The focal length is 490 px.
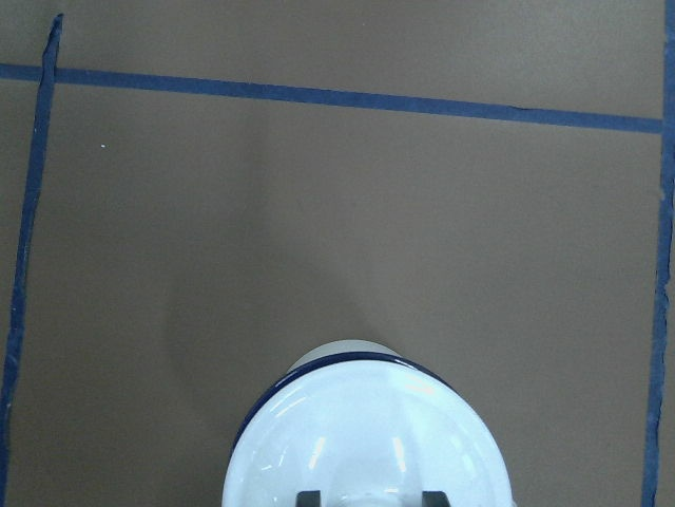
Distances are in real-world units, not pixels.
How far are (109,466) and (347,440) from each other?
7.70 inches

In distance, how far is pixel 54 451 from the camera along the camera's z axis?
0.974 ft

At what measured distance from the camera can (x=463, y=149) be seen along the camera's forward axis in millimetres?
308

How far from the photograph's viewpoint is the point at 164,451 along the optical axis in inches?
11.72

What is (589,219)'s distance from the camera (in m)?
0.307

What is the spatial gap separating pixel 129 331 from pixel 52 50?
18.3cm

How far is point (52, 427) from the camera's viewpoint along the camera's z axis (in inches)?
11.72

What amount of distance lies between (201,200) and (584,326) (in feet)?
0.821

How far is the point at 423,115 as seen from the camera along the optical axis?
12.16 inches

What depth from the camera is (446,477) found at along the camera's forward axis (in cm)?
17.6

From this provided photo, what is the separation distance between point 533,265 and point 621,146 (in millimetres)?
95

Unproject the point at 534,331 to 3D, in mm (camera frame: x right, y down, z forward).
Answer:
(121, 46, 304)

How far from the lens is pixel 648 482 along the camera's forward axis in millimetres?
300

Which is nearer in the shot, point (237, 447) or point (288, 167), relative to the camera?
point (237, 447)

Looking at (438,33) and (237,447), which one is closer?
(237,447)

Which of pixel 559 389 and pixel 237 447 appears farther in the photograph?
pixel 559 389

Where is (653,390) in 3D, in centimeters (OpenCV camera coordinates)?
(19.5, 8.3, 30.2)

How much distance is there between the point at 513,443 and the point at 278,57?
0.918ft

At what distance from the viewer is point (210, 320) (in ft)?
0.991

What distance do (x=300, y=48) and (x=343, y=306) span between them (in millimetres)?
165

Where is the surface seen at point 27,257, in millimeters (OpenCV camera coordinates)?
(-192, 0, 303)
